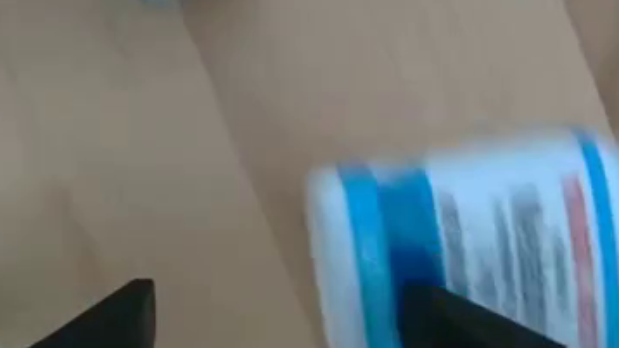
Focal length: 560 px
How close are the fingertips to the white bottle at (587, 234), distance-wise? Approximately 0.057 metres
